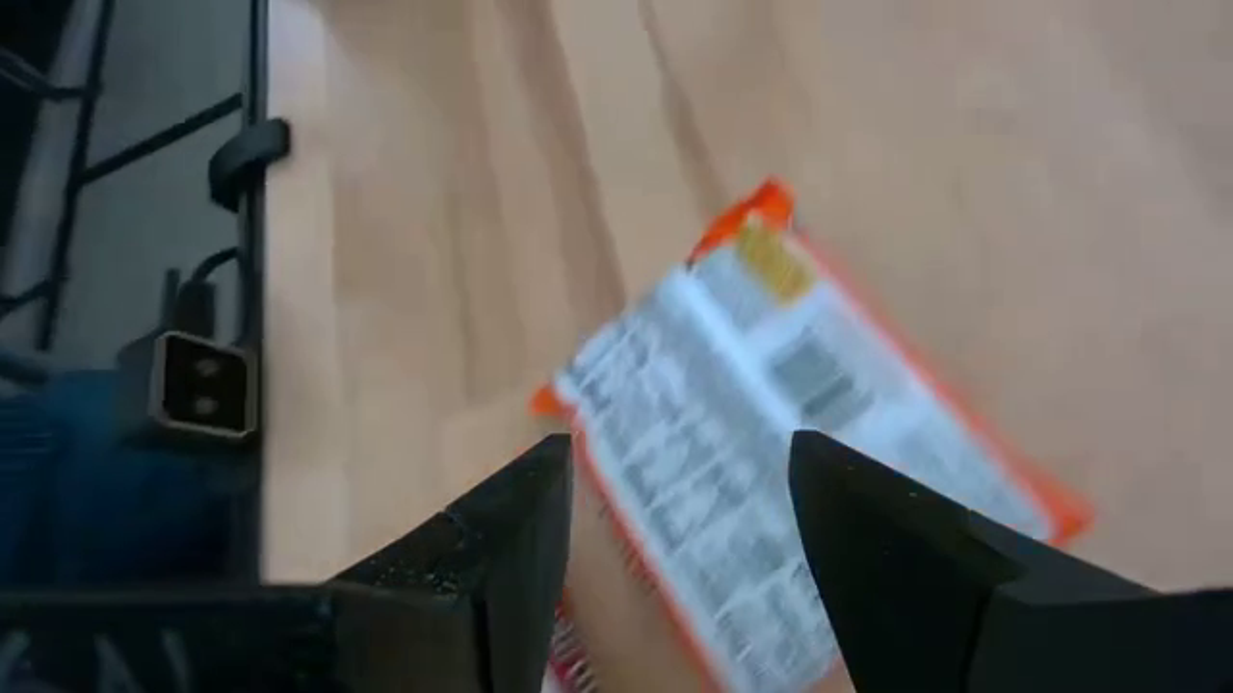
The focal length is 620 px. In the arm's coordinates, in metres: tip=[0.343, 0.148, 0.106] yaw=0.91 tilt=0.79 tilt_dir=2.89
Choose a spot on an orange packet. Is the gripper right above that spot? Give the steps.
Orange packet: pixel (810, 412)
Spot straight below the gripper: (754, 500)
Error right in the picture ≈ 0.017 m
Error up in the picture ≈ 0.024 m
Picture right, in the arm's axes = (cos(yaw), sin(yaw)) = (cos(0.91), sin(0.91)) = (0.614, 0.790)
Picture up, in the arm's axes = (-sin(yaw), cos(yaw)) = (-0.790, 0.614)
Move = error right × picture right + error up × picture up = 0.017 × (0.614, 0.790) + 0.024 × (-0.790, 0.614) = (-0.009, 0.028) m
New position = tip + move = (0.343, 0.148) + (-0.009, 0.028) = (0.334, 0.176) m
Length of the move = √((-0.009)² + 0.028²) = 0.029 m
Lined up (within 0.02 m)? 0.029 ≥ 0.02, so no
